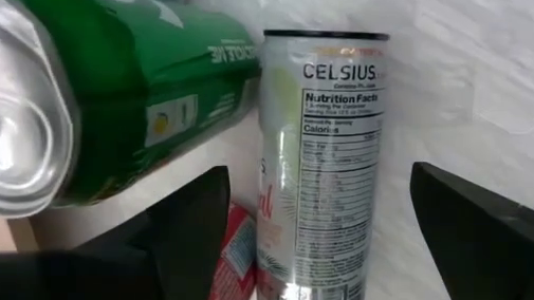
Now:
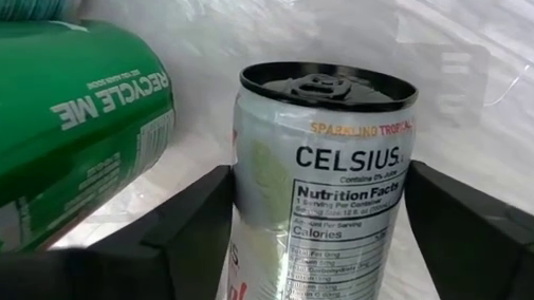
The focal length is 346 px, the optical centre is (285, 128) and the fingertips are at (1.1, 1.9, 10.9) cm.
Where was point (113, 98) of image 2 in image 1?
[233, 54]
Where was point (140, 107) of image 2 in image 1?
[245, 65]
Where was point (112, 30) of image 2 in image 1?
[220, 13]
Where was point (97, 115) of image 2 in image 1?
[227, 61]
